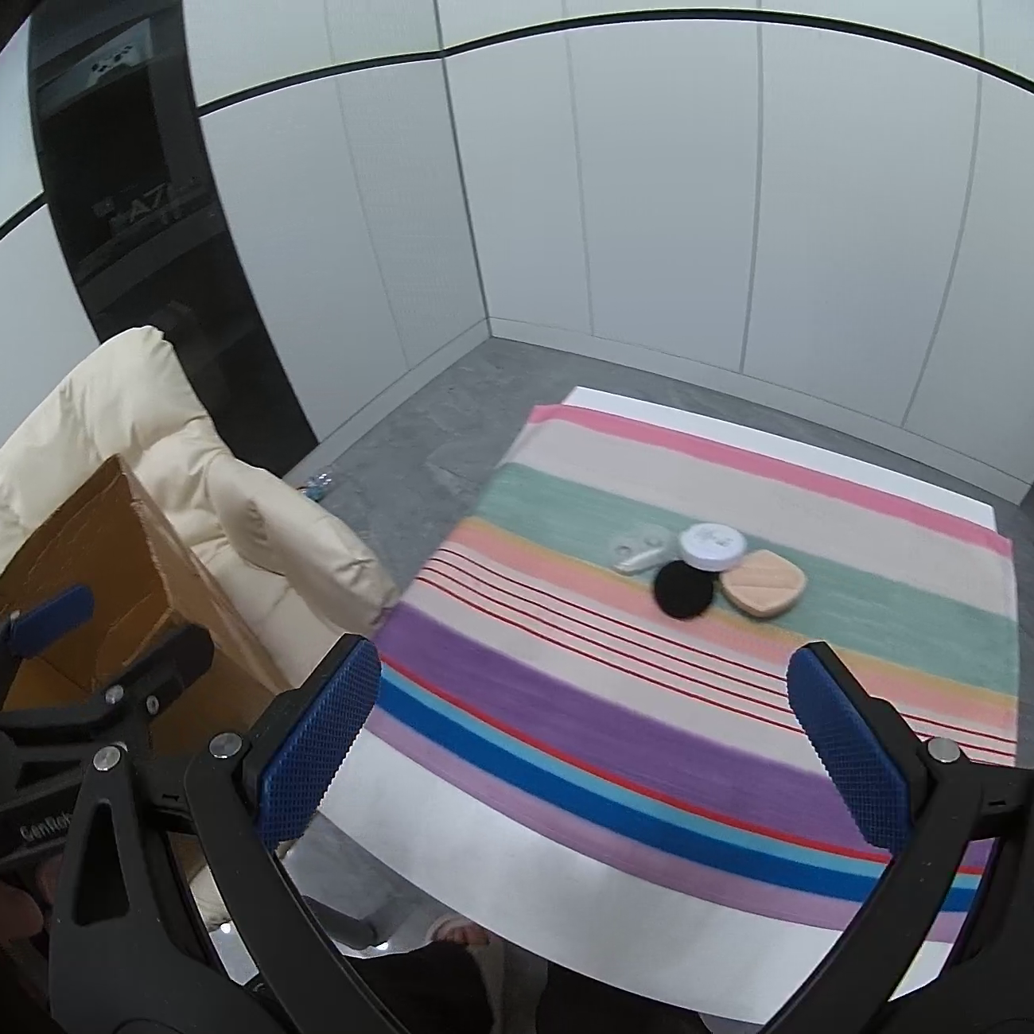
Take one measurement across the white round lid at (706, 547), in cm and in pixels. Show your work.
Physical span ≈ 5.7 cm
Edges: (679, 547), (746, 547)
Span in the image = 746 − 679 = 67 px
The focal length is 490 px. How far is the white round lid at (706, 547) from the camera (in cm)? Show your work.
Distance from the camera = focal length × physical span ÷ span in the image = 490 × 5.7 ÷ 67 = 41.7 cm
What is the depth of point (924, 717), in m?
0.289
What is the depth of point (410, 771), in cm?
30.5
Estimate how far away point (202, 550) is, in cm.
50.9
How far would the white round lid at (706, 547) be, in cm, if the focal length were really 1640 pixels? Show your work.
Distance from the camera = focal length × physical span ÷ span in the image = 1640 × 5.7 ÷ 67 = 139.5 cm
